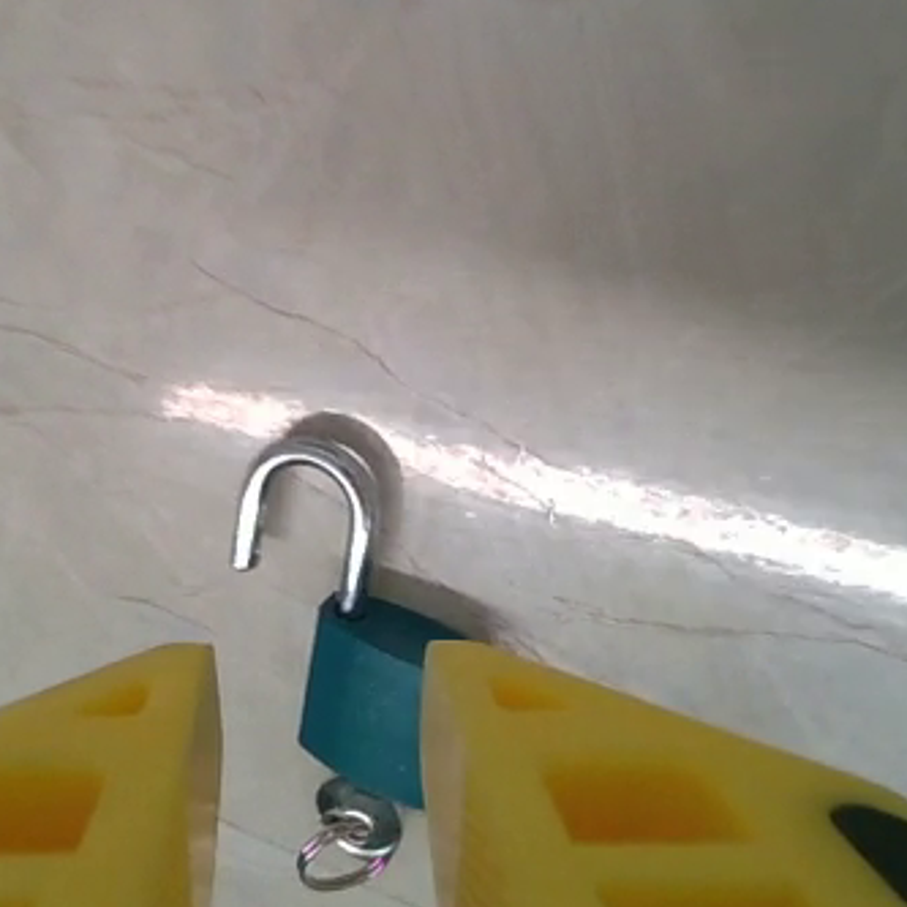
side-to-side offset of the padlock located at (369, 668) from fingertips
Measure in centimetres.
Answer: Right: 0.8 cm.
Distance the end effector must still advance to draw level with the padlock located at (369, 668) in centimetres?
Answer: Roughly 4.2 cm.
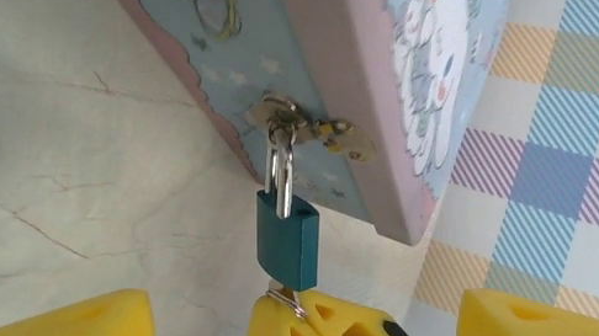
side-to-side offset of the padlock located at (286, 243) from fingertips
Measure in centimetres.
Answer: Left: 0.5 cm.
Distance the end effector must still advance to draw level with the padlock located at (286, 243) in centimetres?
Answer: Roughly 4.6 cm.
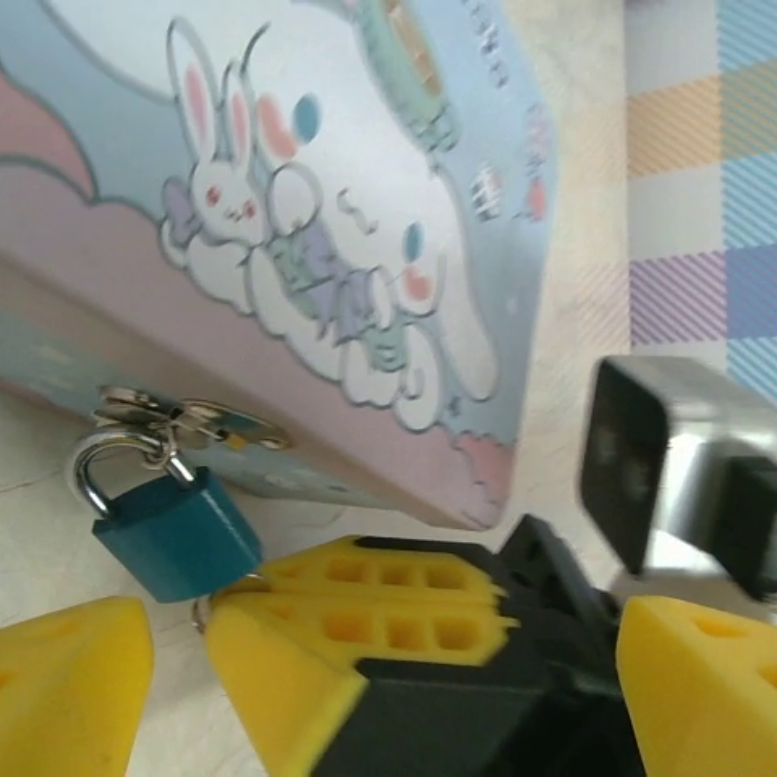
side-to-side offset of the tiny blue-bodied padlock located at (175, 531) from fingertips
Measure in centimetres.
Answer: Left: 3.9 cm.
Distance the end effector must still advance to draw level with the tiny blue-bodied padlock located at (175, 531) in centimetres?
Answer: Roughly 2.8 cm.
